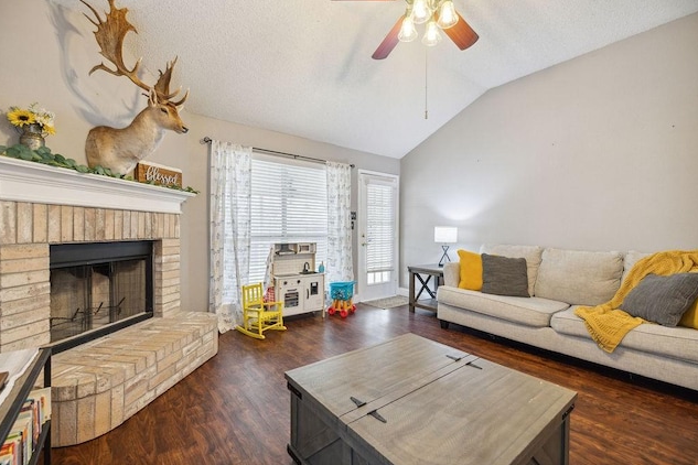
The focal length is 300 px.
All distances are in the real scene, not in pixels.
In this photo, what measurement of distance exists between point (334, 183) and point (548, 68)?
2.92 meters

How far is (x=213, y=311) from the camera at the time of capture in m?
3.39

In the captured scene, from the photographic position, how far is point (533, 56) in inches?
130

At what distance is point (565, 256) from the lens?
319cm

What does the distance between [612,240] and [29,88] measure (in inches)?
197

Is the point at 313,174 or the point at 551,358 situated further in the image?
the point at 313,174

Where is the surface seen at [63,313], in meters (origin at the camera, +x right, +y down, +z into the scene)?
(-2.10, 0.60, 2.20)

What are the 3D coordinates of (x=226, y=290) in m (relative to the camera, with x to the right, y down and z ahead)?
(-1.44, 0.68, 3.52)

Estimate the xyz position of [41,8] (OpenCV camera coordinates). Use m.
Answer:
(-2.07, -1.51, 2.02)

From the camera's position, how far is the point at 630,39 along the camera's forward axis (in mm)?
2929

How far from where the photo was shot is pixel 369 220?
486 centimetres

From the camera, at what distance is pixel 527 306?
284 centimetres

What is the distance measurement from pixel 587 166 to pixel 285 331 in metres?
3.80

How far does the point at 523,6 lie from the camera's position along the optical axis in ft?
8.53

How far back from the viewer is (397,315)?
407 centimetres

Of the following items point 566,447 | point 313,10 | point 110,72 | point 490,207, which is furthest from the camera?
point 490,207

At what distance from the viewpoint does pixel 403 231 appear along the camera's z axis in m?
5.21

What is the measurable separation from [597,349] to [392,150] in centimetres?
363

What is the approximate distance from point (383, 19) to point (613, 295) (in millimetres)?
3352

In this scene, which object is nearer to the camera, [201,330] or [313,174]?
[201,330]

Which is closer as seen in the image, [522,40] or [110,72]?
[110,72]

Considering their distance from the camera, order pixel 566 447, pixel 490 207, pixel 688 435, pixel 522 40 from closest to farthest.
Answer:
pixel 566 447
pixel 688 435
pixel 522 40
pixel 490 207

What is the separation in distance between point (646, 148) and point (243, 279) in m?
4.41
